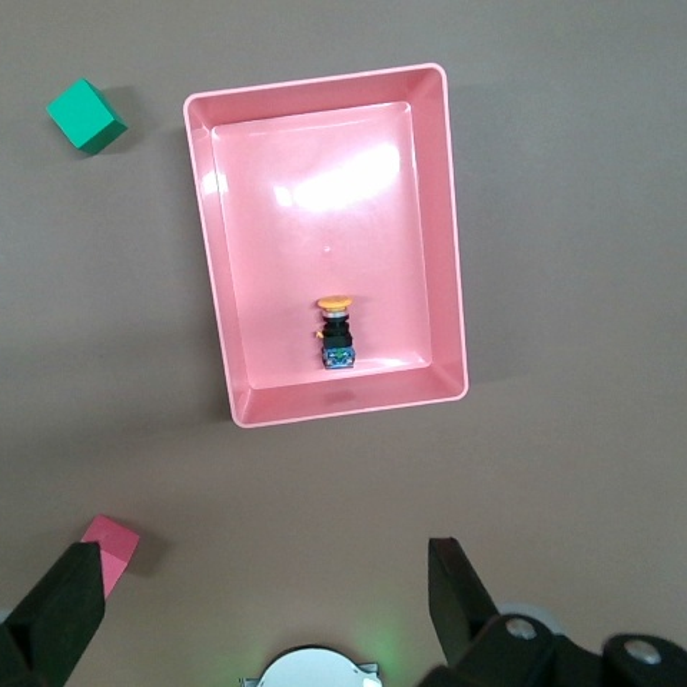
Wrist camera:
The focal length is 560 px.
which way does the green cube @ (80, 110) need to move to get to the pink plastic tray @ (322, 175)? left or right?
right
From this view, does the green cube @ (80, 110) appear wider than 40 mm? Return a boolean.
true
